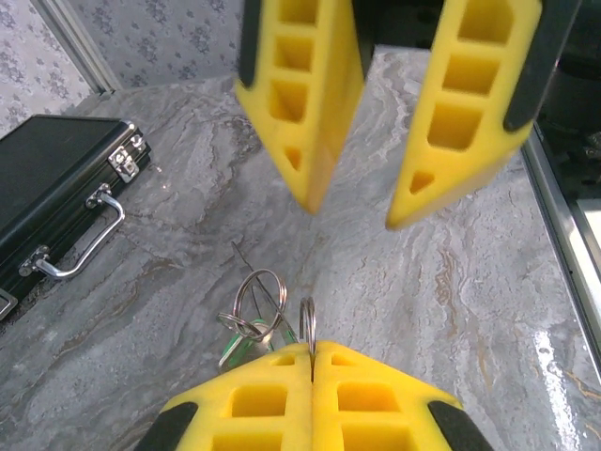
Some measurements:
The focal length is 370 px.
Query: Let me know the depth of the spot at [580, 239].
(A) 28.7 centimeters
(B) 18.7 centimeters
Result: (A)
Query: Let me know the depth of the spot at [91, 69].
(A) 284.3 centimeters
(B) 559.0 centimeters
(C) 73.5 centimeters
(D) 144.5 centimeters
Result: (C)
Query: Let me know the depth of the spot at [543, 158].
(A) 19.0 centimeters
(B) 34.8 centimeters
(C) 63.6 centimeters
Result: (B)
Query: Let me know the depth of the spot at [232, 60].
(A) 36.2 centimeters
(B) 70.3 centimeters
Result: (B)
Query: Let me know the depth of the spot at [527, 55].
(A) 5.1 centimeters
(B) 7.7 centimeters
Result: (B)
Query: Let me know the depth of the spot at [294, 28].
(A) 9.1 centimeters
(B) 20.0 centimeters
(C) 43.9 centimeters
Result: (A)
